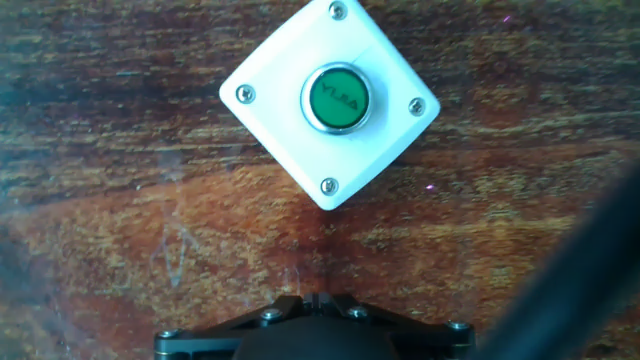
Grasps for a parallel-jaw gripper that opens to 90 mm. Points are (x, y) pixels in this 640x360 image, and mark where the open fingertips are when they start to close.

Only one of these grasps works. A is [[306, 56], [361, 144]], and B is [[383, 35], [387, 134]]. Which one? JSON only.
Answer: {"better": "A", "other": "slips"}

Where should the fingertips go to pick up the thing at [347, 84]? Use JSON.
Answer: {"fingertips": [[302, 45], [365, 154]]}

